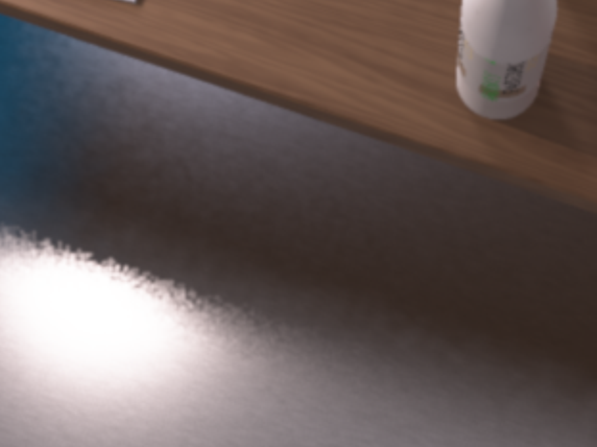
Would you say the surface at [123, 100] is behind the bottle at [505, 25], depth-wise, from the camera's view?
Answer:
yep
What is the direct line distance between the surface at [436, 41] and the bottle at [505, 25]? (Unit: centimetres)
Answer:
17.3
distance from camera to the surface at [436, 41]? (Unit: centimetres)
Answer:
102.0
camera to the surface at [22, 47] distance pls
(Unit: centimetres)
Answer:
180.1
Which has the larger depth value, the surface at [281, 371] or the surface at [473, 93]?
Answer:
surface at [281, 371]
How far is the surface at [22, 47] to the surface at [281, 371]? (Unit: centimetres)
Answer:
52.1
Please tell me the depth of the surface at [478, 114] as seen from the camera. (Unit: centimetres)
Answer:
100.4
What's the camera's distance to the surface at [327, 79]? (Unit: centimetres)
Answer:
102.0
